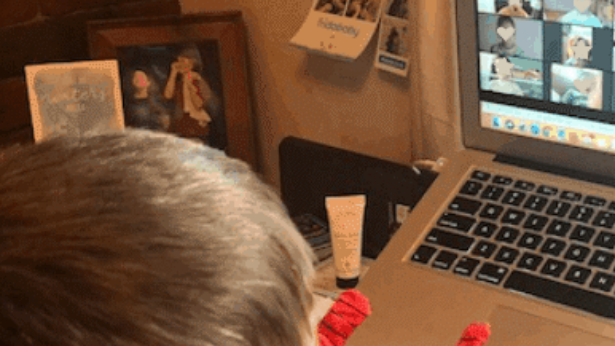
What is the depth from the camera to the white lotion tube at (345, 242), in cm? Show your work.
Edge pixels: (344, 195), (351, 288)
Real span parallel to the image plane ~ 10.5 cm
Span in the image = sqrt((351 - 344)**2 + (288 - 195)**2) = 93 px
Focal length ~ 990 px
Distance from the camera = focal length * real span / span in the image = 990 * 10.5 / 93 = 111.8 cm
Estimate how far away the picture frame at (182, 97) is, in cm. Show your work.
Edge pixels: (91, 58), (248, 58)
Real span parallel to the image plane ~ 20.9 cm
Span in the image = 248 - 91 = 157 px
Distance from the camera = focal length * real span / span in the image = 990 * 20.9 / 157 = 131.8 cm
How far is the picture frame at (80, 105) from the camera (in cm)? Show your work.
Edge pixels: (28, 102), (121, 92)
Real span parallel to the image plane ~ 11.5 cm
Span in the image = sqrt((121 - 28)**2 + (102 - 92)**2) = 94 px
Distance from the camera = focal length * real span / span in the image = 990 * 11.5 / 94 = 121.1 cm
